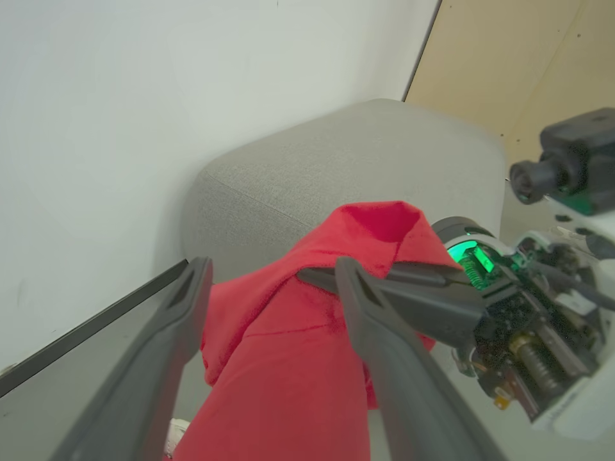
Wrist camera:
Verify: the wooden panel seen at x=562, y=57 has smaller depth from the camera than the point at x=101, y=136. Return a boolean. false
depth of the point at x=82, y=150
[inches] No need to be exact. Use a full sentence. Measured from the camera, the point at x=82, y=150 is 16 in away.
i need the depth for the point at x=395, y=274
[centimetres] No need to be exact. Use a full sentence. Along the camera's viewing axis, the point at x=395, y=274 is 16 cm out.
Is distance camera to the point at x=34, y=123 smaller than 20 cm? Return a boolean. false
